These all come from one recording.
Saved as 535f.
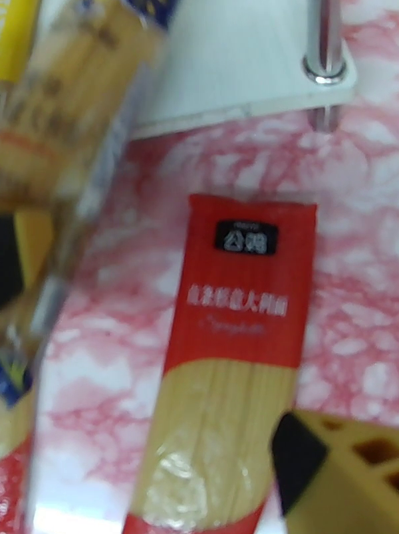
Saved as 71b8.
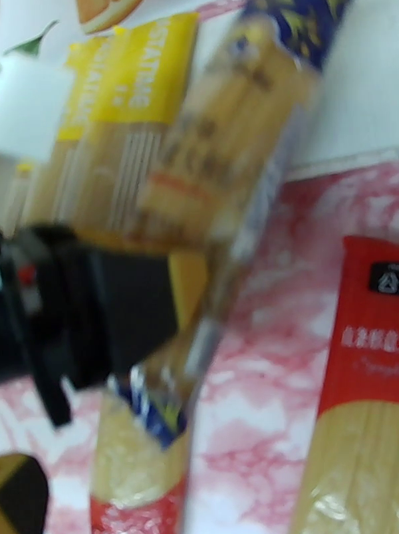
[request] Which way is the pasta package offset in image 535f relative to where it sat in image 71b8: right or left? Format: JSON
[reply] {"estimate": "left"}
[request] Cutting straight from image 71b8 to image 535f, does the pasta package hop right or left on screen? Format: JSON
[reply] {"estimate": "left"}
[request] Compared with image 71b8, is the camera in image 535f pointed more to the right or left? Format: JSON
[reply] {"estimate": "right"}
